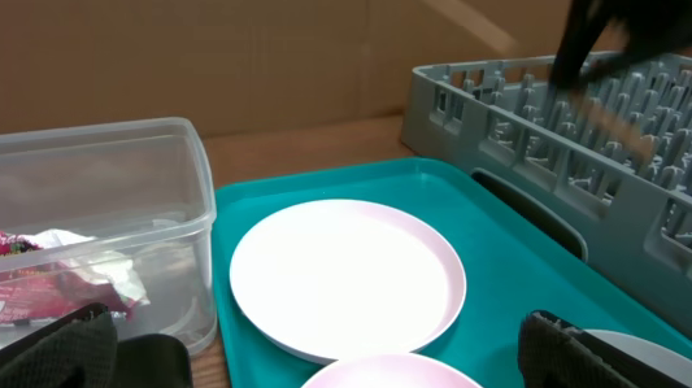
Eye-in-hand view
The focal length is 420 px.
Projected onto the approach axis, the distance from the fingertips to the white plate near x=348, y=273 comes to 8.5in.
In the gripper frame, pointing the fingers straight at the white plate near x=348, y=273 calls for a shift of 1.0in right and 6.2in down.
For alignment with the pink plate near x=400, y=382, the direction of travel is right.
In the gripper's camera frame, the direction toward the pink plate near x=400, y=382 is down.
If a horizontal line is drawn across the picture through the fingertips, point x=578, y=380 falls below it.
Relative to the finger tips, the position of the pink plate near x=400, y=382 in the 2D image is lower.
